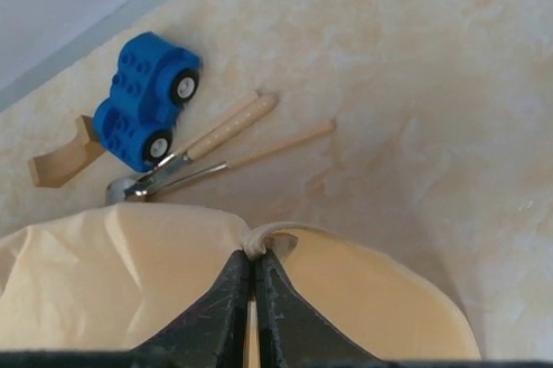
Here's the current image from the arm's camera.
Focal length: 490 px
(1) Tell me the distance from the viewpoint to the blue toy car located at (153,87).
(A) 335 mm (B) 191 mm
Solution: A
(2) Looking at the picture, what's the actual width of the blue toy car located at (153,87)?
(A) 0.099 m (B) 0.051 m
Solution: B
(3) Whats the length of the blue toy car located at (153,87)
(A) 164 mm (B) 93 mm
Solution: B
